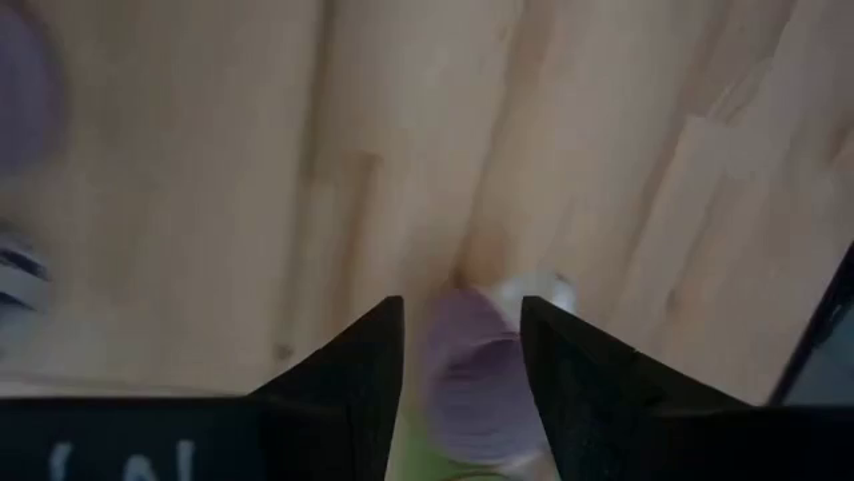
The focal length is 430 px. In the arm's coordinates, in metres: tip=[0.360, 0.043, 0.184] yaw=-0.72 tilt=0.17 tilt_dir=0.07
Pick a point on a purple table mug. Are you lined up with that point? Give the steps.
Purple table mug: pixel (474, 381)
Where the gripper would land: (412, 211)
Gap right in the picture ≈ 0.024 m
Gap up in the picture ≈ -0.076 m
Picture right, in the arm's axes = (cos(yaw), sin(yaw)) = (cos(-0.72), sin(-0.72)) = (0.752, -0.659)
Picture up, in the arm's axes = (-sin(yaw), cos(yaw)) = (0.659, 0.752)
Move = gap right × picture right + gap up × picture up = 0.024 × (0.752, -0.659) + (-0.076) × (0.659, 0.752) = (-0.032, -0.073) m
New position = tip + move = (0.360, 0.043) + (-0.032, -0.073) = (0.328, -0.030) m
Distance to move = √((-0.032)² + (-0.073)²) = 0.080 m
Lined up (within 0.02 m)? 0.080 ≥ 0.02, so no
